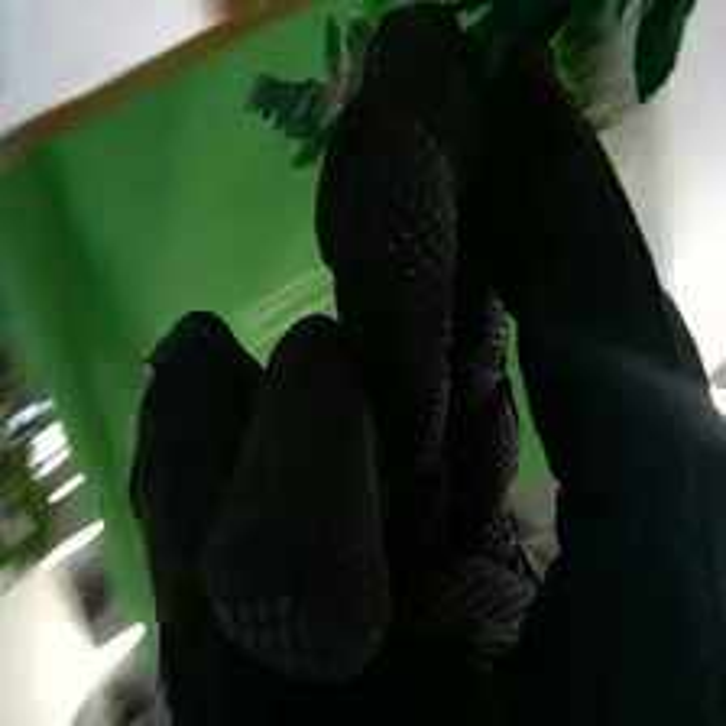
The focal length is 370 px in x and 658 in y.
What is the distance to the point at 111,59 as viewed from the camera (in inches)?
12.33

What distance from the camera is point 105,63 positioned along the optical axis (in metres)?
0.31

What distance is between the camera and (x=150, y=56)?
337 mm

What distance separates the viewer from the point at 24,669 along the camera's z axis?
7.381 feet

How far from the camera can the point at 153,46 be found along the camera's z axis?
0.33 meters

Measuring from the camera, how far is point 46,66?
0.934 ft

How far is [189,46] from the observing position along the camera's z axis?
0.36 metres

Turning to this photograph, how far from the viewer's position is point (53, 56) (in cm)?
27.8
